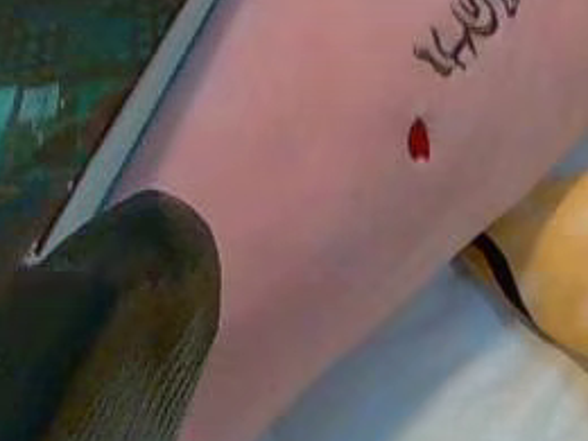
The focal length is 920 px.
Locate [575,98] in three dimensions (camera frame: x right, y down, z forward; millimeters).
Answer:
(85, -37, 271)

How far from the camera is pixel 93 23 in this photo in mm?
207

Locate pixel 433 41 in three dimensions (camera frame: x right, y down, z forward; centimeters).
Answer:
(3.6, -4.7, 23.9)

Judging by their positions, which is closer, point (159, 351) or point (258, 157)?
point (159, 351)

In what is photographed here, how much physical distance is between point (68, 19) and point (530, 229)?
14.4cm

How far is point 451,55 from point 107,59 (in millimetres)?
90

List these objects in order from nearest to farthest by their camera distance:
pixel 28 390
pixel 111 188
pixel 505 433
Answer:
pixel 28 390, pixel 111 188, pixel 505 433

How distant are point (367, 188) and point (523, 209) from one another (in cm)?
7.7

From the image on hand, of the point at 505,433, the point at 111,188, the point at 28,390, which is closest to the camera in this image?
the point at 28,390

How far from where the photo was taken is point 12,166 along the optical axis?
19.0cm

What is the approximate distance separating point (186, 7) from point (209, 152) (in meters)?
0.033

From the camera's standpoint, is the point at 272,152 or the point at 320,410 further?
the point at 320,410

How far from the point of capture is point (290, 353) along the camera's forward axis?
0.733ft

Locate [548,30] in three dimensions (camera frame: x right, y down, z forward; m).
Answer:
(0.074, -0.055, 0.261)

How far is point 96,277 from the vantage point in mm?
80

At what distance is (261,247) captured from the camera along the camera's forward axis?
209 millimetres

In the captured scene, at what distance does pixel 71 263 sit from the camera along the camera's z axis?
0.083 meters

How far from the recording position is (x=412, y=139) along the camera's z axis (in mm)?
233

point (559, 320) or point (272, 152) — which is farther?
point (559, 320)

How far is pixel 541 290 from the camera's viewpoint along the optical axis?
26.8cm

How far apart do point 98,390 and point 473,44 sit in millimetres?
193

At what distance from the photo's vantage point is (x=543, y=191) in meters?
0.281

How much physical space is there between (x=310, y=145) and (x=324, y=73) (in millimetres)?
19
